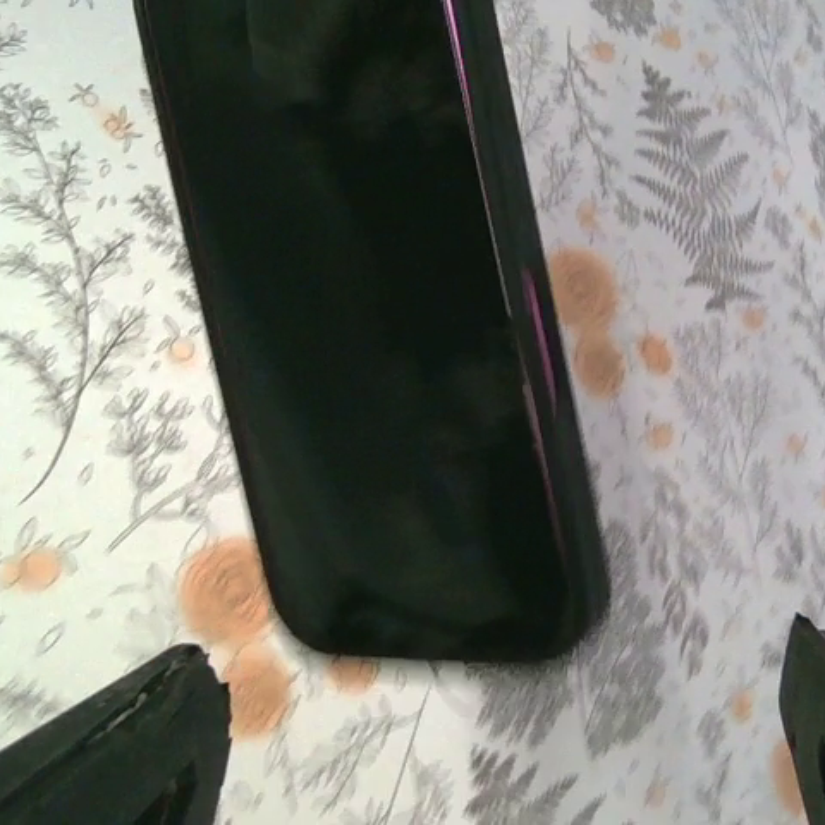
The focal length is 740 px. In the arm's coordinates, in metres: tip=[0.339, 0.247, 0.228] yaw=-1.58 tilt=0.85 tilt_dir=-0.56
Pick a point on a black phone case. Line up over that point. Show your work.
Black phone case: pixel (337, 626)
Going straight down, the gripper lands at: (397, 660)
Gap right in the picture ≈ -0.008 m
Gap up in the picture ≈ 0.006 m
Picture right, in the arm's axes = (cos(yaw), sin(yaw)) = (cos(-1.58), sin(-1.58)) = (-0.009, -1.000)
Picture up, in the arm's axes = (-sin(yaw), cos(yaw)) = (1.000, -0.009)
Move = gap right · picture right + gap up · picture up = -0.008 · (-0.009, -1.000) + 0.006 · (1.000, -0.009) = (0.006, 0.008) m
Goal = tip + move = (0.339, 0.247) + (0.006, 0.008) = (0.345, 0.255) m
Length of the move = √(0.006² + 0.008²) = 0.010 m
Already lined up (within 0.02 m)? 0.010 < 0.02, so yes
